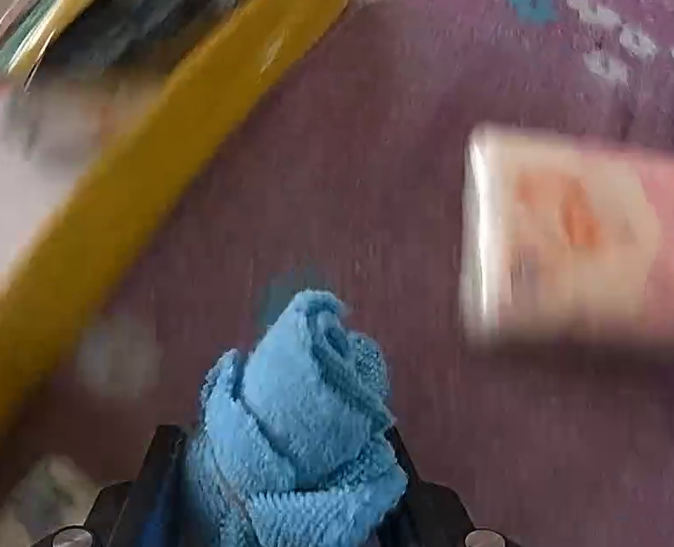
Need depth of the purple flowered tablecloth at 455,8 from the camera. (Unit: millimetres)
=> 203 mm
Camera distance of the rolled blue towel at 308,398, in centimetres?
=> 8.8 cm
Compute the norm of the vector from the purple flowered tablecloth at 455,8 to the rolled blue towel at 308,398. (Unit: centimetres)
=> 18.5 cm
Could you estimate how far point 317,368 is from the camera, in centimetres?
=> 8.9 cm
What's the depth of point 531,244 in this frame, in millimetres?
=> 124 mm
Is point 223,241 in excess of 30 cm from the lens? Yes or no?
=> No
